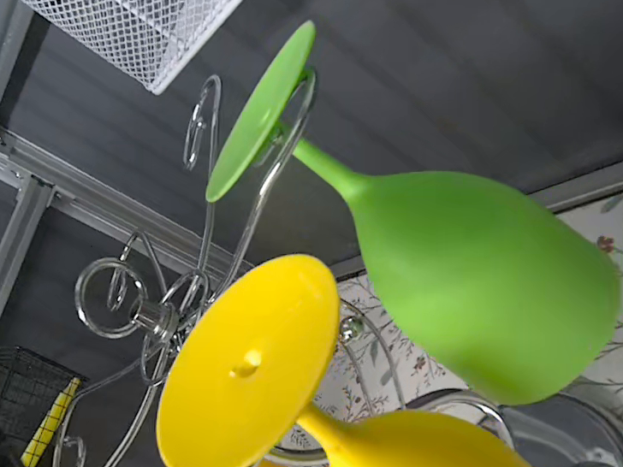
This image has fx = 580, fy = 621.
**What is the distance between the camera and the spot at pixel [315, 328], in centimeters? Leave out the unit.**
16.2

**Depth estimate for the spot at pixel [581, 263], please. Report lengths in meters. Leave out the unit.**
0.254

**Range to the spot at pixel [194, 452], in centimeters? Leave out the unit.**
16.1

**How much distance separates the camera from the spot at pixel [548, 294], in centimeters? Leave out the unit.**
24.3

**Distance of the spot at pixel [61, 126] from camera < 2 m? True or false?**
True

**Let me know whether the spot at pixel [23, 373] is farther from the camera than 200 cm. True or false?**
False

